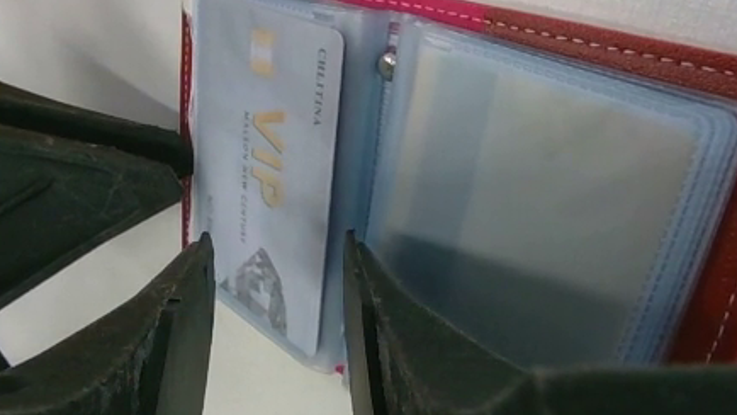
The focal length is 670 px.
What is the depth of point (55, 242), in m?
0.187
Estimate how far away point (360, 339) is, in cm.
10.6
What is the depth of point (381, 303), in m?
0.104
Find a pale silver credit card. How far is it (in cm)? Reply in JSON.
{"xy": [269, 63], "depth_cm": 16.4}
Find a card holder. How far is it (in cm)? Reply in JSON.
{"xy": [608, 182], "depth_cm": 11.4}
